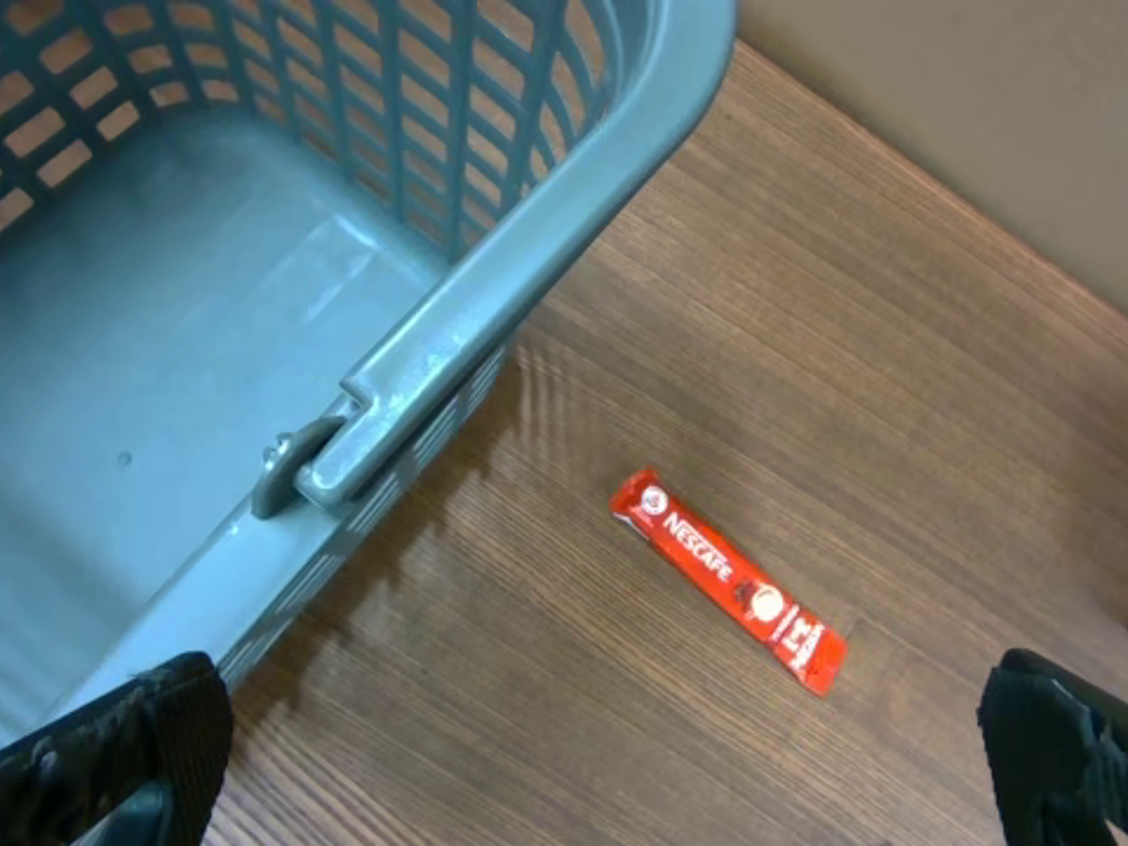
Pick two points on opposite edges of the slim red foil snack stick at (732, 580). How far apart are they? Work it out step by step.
Actual size: about 15.6 cm
Opposite edges: (626, 485), (836, 673)
Apparent size = sqrt((836 - 626)^2 + (673 - 485)^2) = 282 px
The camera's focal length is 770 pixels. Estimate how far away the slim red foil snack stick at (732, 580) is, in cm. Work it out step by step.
Depth = focal length * actual size / apparent size = 770 * 15.6 / 282 = 42.6 cm
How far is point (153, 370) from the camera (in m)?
0.391
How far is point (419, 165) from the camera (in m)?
0.371
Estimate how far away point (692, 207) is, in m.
0.489
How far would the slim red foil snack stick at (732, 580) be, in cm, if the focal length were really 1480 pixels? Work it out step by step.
Depth = focal length * actual size / apparent size = 1480 * 15.6 / 282 = 81.9 cm
